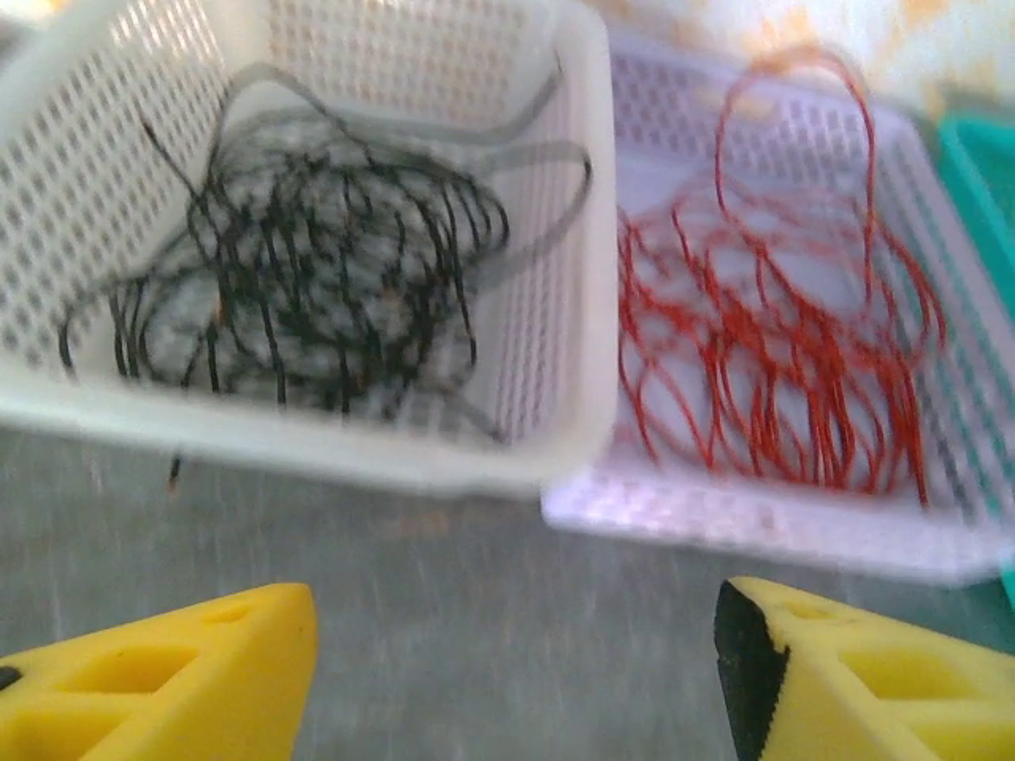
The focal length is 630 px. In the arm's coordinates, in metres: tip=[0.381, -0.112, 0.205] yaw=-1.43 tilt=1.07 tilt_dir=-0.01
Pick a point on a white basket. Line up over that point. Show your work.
White basket: at (89, 198)
Where the gripper would land: (393, 734)
Error right in the picture ≈ -0.167 m
Error up in the picture ≈ 0.212 m
Picture right, in the arm's axes = (cos(yaw), sin(yaw)) = (cos(-1.43), sin(-1.43)) = (0.140, -0.990)
Picture up, in the arm's axes = (-sin(yaw), cos(yaw)) = (0.990, 0.140)
Move = error right × picture right + error up × picture up = -0.167 × (0.140, -0.990) + 0.212 × (0.990, 0.140) = (0.186, 0.195) m
New position = tip + move = (0.381, -0.112) + (0.186, 0.195) = (0.567, 0.083) m
Distance to move = √(0.186² + 0.195²) = 0.269 m
Already lined up (within 0.02 m)? 0.269 ≥ 0.02, so no
